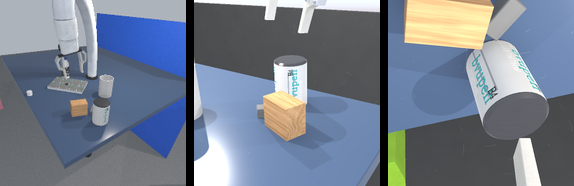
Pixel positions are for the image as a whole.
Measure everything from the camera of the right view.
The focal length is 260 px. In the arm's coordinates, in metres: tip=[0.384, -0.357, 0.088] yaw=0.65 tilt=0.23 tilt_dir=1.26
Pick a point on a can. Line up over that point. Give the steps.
Can: at (505, 91)
Going straight down, the gripper lands at: (426, 17)
Error right in the image ≈ 0.071 m
Error up in the image ≈ -0.070 m
Image right, in the arm's axes = (cos(yaw), sin(yaw)) = (cos(0.65), sin(0.65)) = (0.796, 0.605)
Image up, in the arm's axes = (-sin(yaw), cos(yaw)) = (-0.605, 0.796)
Move = error right · image right + error up · image up = 0.071 · (0.796, 0.605) + (-0.070) · (-0.605, 0.796) = (0.099, -0.013) m
Target = tip + move = (0.384, -0.357) + (0.099, -0.013) = (0.483, -0.370) m
Length of the move = √(0.099² + (-0.013)²) = 0.100 m
Lined up before moving (within 0.02 m)? 0.100 ≥ 0.02, so no
